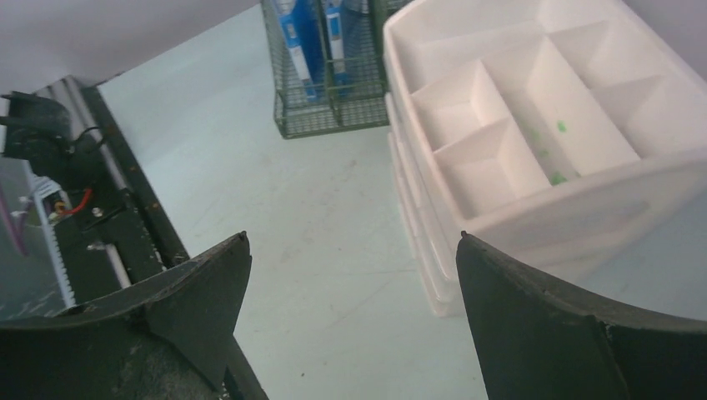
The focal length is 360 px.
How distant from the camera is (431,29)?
34.4 centimetres

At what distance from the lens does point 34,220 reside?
1.819 ft

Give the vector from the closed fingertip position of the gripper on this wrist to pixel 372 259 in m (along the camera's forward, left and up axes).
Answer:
(0.315, -0.022, -0.060)

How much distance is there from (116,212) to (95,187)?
6.5 cm

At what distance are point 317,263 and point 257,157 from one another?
0.698 ft

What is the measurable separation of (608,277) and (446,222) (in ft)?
0.997

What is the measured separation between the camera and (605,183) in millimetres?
200

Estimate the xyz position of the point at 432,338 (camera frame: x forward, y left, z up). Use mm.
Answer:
(408, -86, -158)

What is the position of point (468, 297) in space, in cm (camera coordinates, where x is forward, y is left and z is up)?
(13.2, -4.1, -3.6)

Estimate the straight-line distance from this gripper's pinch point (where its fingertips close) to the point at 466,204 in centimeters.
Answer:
12.7

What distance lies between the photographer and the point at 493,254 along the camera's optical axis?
0.381 feet

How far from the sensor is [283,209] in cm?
51.8

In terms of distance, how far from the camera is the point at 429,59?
0.341 metres

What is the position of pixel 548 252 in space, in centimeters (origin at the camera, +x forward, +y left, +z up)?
(29.5, -15.8, -4.3)

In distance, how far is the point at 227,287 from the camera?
4.74 inches

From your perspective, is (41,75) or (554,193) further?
(41,75)

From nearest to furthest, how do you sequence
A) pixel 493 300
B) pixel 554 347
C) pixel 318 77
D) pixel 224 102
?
1. pixel 554 347
2. pixel 493 300
3. pixel 318 77
4. pixel 224 102

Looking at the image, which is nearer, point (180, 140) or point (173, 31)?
point (180, 140)

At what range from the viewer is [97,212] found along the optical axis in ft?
1.757

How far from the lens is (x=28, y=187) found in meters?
0.589

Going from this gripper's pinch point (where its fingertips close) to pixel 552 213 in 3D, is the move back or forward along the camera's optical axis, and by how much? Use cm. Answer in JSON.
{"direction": "forward", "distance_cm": 7.3}

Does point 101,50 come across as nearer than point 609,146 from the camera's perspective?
No

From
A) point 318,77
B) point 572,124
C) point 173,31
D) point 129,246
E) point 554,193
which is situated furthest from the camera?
point 173,31

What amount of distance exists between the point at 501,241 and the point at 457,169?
0.199 ft

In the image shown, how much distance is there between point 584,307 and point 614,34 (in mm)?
280

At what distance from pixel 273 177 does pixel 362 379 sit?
1.013ft

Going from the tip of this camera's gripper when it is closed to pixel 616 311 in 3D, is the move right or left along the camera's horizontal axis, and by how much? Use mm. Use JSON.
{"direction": "right", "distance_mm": 55}
